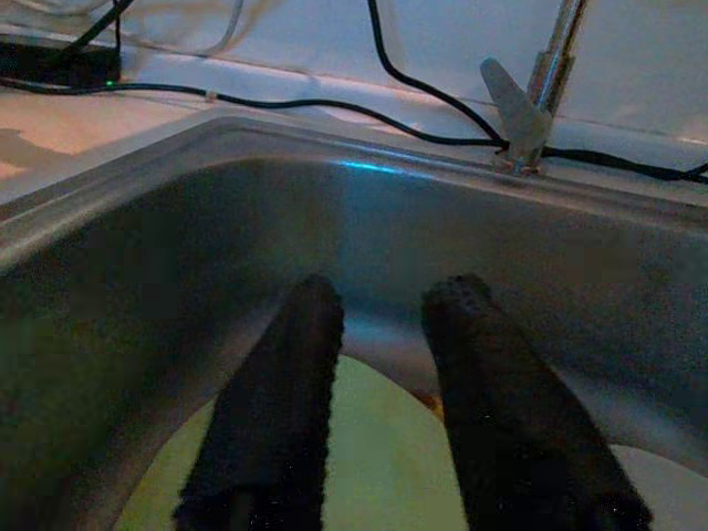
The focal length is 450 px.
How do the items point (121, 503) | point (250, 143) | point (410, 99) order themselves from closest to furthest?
1. point (121, 503)
2. point (250, 143)
3. point (410, 99)

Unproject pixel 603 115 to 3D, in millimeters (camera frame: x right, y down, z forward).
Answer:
(216, -127, 389)

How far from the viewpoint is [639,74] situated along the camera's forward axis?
1.198ft

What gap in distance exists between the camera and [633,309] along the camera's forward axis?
1.128ft

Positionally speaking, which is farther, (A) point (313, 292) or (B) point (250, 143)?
(B) point (250, 143)

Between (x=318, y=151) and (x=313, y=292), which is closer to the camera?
(x=313, y=292)

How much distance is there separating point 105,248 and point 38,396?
7.7 centimetres

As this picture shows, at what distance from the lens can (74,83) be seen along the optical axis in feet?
1.372

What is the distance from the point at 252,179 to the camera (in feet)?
1.101

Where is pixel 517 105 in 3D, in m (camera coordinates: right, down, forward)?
(0.115, -0.112, 0.320)

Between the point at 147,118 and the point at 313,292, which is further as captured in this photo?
the point at 147,118

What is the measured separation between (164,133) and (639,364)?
0.417 meters

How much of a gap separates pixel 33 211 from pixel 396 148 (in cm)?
25.4

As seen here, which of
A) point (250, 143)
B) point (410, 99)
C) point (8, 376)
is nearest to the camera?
point (8, 376)

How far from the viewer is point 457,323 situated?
81 mm

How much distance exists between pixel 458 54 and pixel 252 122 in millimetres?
185

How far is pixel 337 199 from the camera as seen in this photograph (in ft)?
1.182

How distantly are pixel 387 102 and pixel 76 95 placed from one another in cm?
28.3

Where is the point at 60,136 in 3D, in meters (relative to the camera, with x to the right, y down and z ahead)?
(-0.208, -0.087, 0.309)

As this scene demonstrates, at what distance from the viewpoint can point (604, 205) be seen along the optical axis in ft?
1.098

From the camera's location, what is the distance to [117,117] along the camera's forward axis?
1.184 ft

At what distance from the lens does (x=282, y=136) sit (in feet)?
1.208

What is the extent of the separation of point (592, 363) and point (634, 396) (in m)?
0.039
